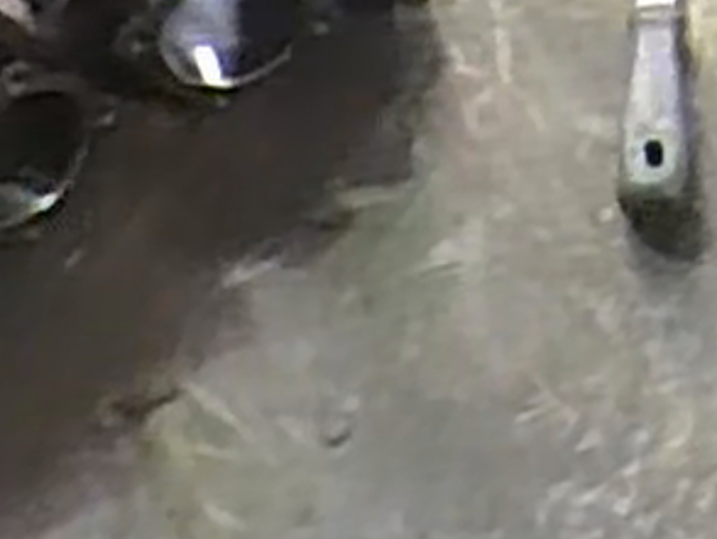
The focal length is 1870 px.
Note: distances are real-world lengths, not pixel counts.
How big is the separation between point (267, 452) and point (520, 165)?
168mm

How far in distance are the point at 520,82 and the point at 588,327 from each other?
132mm

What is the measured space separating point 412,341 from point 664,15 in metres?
0.192

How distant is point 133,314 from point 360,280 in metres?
0.095

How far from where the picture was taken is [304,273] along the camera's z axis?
0.800 meters

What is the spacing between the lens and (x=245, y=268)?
0.802 meters

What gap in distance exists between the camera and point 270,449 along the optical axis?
759 millimetres

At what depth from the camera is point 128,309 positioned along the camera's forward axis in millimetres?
797

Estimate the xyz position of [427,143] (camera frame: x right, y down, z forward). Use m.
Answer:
(0.030, -0.055, 0.826)

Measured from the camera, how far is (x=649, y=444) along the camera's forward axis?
73.6 cm

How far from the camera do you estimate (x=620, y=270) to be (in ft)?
2.564

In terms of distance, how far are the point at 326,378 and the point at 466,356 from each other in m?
0.058

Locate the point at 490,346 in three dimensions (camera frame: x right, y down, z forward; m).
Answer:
(0.054, 0.032, 0.771)

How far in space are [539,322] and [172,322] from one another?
0.153m

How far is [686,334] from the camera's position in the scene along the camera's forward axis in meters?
0.761

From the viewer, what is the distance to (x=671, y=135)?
79.3 cm

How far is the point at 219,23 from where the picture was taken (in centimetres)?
84.6

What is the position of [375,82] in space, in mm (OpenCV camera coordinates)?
(8, -84, 843)
